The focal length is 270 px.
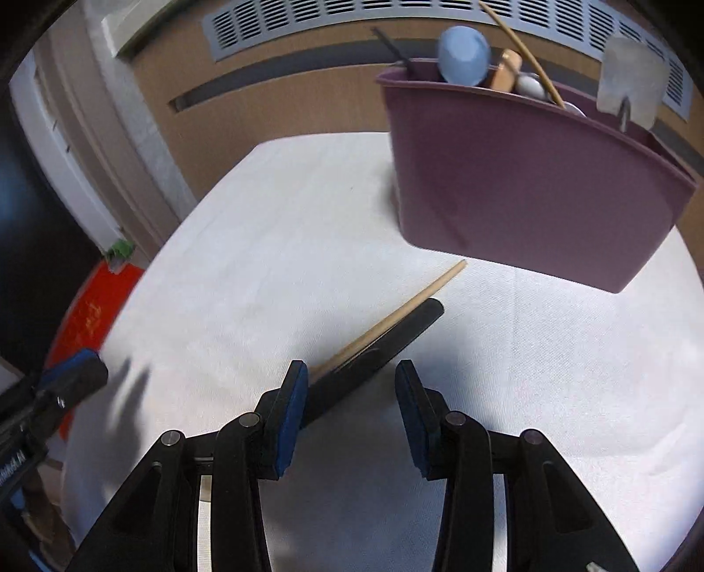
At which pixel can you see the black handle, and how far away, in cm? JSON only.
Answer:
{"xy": [379, 357], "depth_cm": 12.7}

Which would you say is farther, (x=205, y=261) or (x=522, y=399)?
(x=205, y=261)

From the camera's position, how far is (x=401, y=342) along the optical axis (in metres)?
0.13

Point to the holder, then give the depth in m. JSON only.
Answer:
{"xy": [528, 185], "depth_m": 0.097}

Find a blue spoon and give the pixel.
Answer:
(464, 55)

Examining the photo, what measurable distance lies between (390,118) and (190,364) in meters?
0.17

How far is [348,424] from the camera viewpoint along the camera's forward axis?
0.368ft

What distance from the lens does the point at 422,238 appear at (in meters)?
0.15

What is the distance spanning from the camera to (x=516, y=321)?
126 millimetres

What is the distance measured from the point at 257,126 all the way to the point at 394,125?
0.30m

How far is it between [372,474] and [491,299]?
108 millimetres

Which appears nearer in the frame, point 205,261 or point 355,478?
point 355,478

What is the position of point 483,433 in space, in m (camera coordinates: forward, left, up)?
(0.071, -0.042, -0.043)

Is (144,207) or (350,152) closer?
(350,152)

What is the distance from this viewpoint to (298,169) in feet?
0.81

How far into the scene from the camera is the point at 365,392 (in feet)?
0.39

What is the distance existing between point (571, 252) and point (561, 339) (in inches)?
1.94

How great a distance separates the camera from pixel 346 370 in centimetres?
12.4

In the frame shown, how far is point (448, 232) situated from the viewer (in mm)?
144

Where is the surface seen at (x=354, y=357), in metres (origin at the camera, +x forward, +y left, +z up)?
(0.129, -0.002, -0.029)
